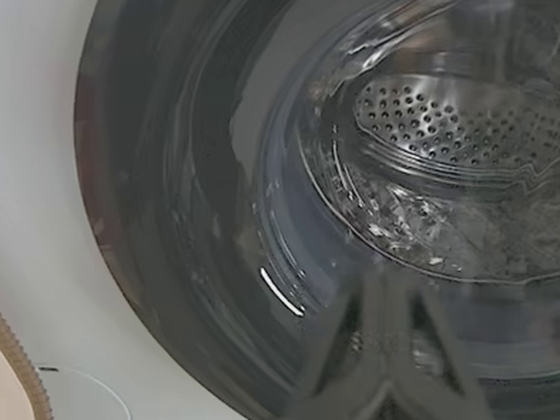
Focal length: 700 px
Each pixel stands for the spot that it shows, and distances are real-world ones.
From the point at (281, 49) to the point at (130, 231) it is 6.3 in.
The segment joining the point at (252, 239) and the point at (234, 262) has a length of 0.8 in.
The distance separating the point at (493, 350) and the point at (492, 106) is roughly 7.5 in.
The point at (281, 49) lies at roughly 15.8 in from the camera.
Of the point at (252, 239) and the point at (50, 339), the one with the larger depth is the point at (50, 339).
